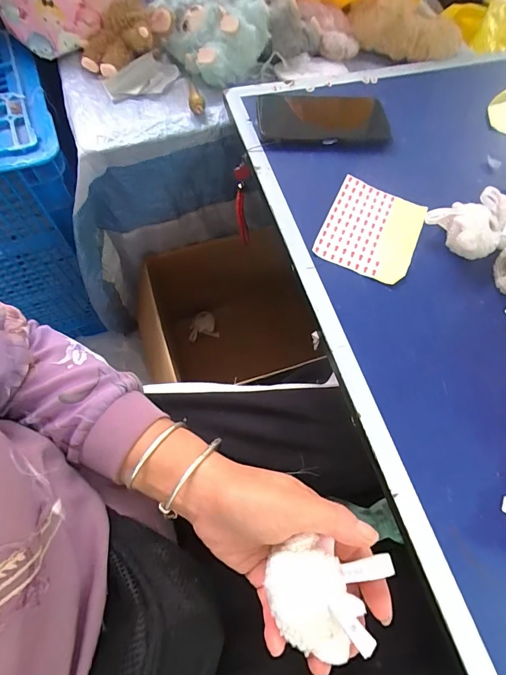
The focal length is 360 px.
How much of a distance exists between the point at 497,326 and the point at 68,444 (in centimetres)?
40.8

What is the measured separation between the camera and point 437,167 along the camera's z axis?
0.413m

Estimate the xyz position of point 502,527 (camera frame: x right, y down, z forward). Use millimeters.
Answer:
(197, 148, 293)

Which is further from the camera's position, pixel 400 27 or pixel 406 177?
pixel 400 27

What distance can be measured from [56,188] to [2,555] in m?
0.446

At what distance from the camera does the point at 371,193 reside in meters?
0.408

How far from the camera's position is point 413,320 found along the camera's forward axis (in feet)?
1.162

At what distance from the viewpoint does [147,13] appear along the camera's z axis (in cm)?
47.4

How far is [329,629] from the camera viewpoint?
238mm

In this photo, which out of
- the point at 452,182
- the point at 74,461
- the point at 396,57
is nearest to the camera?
the point at 74,461

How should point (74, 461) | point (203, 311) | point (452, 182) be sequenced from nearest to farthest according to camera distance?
point (74, 461), point (452, 182), point (203, 311)

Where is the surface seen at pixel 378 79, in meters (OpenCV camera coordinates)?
(0.180, -0.372, 0.488)

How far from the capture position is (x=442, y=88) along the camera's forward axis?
461 mm

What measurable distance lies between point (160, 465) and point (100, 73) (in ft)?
1.703

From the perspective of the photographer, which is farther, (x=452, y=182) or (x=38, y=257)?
(x=38, y=257)

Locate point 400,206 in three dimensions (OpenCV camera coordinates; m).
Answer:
(0.172, -0.153, 0.404)

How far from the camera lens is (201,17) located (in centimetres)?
48.5

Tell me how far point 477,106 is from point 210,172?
1.243ft

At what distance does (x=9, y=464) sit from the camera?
0.732 feet

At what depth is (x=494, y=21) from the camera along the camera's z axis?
68.4 centimetres

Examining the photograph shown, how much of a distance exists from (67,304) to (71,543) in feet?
1.755

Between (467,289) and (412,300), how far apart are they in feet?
0.209

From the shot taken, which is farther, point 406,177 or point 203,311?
point 203,311
